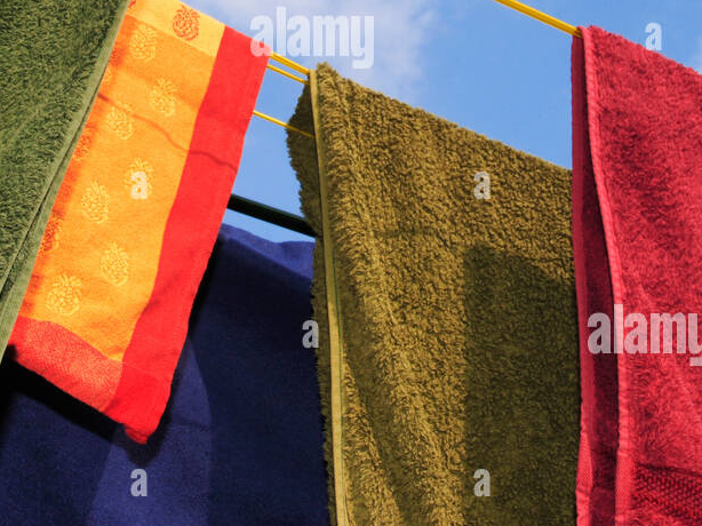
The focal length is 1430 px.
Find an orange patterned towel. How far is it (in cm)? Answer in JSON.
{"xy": [140, 210], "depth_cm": 155.6}
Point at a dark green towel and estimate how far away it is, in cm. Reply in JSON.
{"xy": [439, 320], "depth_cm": 157.7}
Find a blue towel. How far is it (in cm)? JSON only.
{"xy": [198, 439], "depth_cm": 161.3}
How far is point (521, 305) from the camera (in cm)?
163.1
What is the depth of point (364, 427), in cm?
153.1
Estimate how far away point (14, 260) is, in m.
1.315
